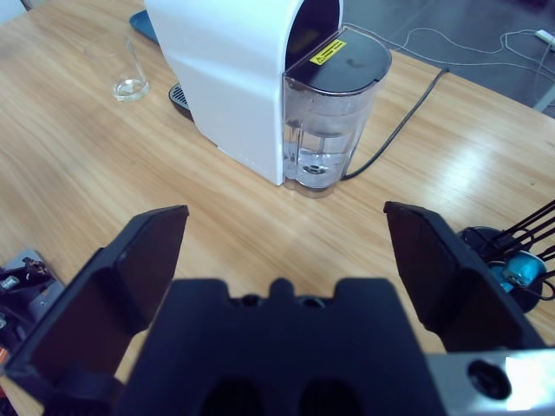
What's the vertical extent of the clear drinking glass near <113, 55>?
Around 0.073 metres
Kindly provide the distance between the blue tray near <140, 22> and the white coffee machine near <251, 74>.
Around 0.563 metres
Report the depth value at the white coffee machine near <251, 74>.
Around 0.245 metres
